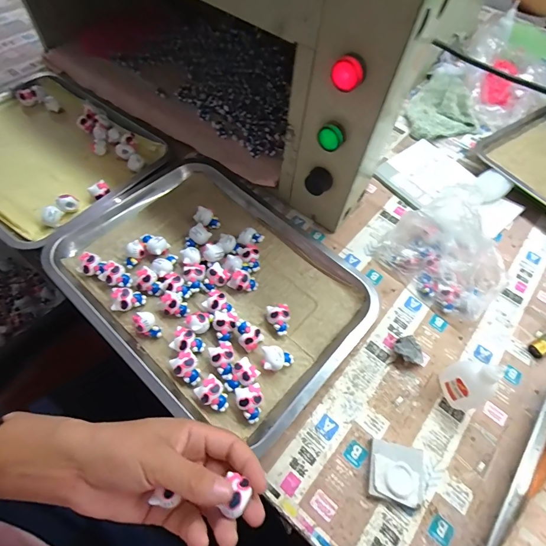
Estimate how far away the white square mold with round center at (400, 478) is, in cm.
32.8
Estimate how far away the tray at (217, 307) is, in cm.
41.9
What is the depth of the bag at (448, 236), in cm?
42.4
